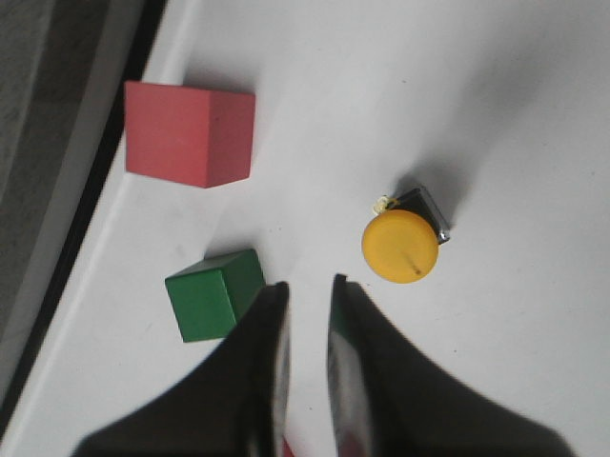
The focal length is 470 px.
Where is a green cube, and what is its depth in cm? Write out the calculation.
Pixel: (213, 292)
Endpoints: (173, 310), (264, 282)
Size in the image = √((264 − 173)² + (310 − 282)²) = 95 px
Actual size ≈ 6.5 cm
Distance = focal length × actual size / size in the image = 470 × 6.5 / 95 = 32.2 cm
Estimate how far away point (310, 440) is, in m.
0.360
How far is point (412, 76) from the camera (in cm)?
28.2
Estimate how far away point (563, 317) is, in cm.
27.6
